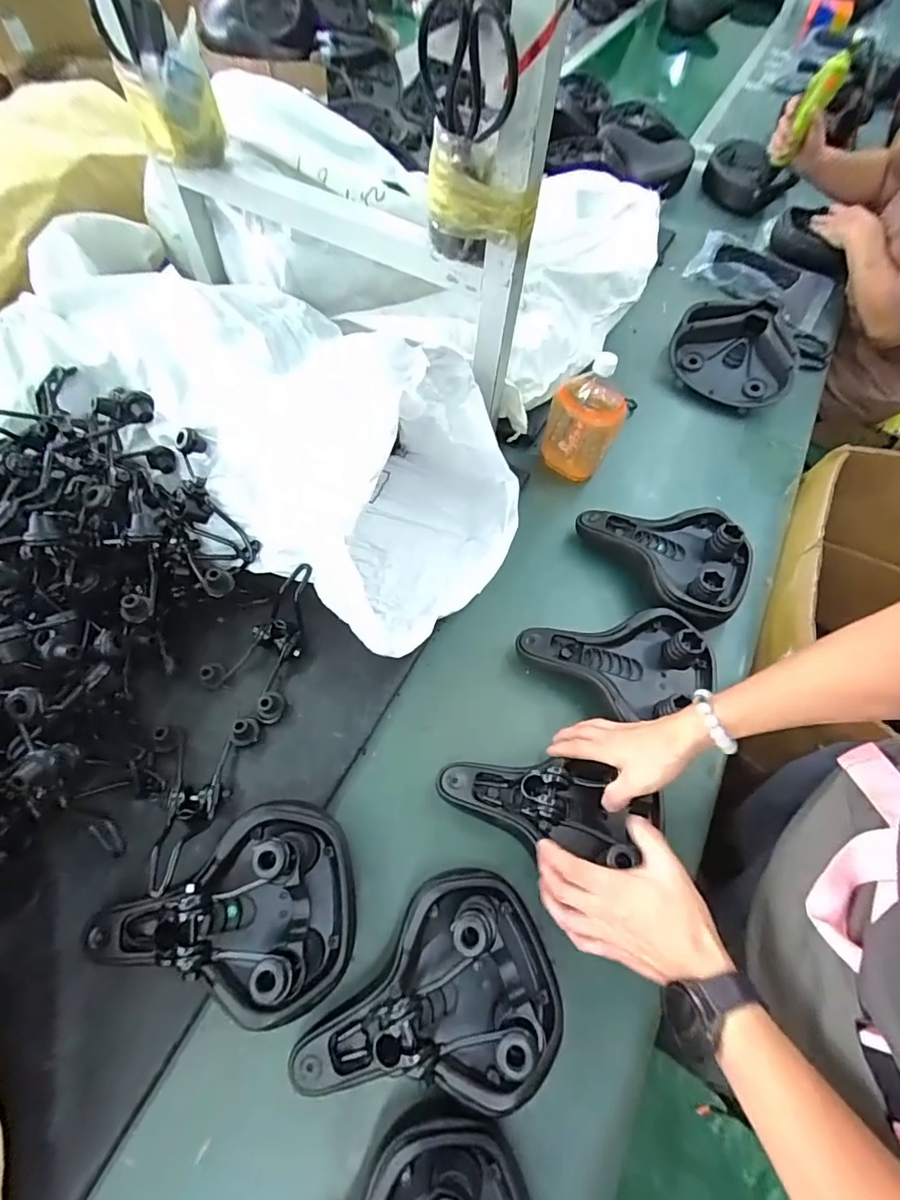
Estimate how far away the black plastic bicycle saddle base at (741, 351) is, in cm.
100.4
